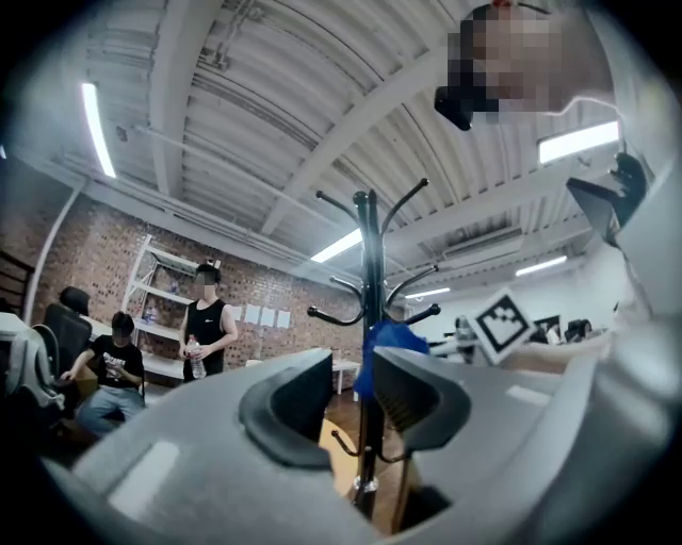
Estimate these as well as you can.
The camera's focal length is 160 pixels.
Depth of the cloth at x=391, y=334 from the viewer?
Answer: 19 cm
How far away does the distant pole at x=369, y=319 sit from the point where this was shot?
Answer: 30 cm
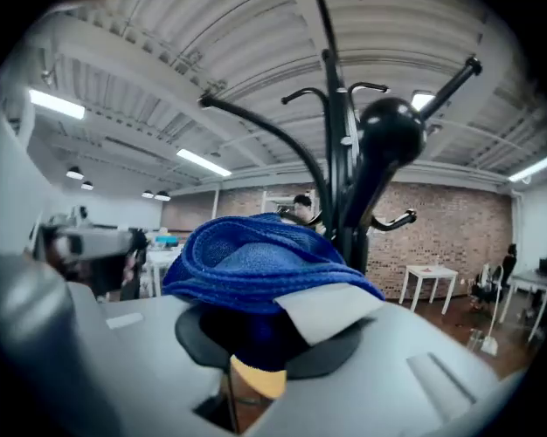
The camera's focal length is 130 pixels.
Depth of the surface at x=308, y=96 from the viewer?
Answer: 123 cm
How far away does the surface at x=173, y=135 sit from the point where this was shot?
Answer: 200 cm
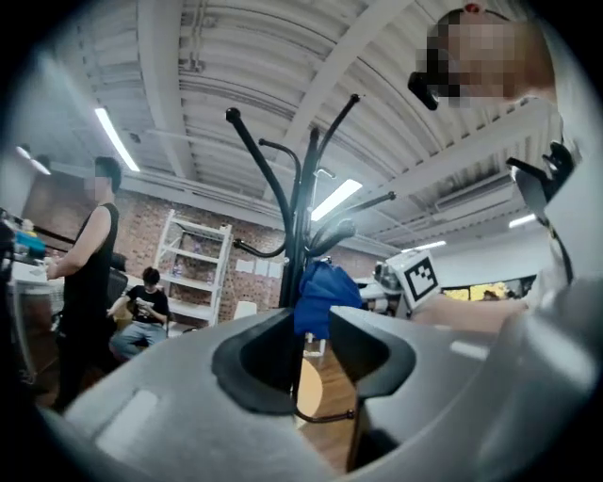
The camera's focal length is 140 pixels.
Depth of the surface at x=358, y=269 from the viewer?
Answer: 353 cm
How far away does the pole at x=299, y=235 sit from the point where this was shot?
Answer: 24 cm
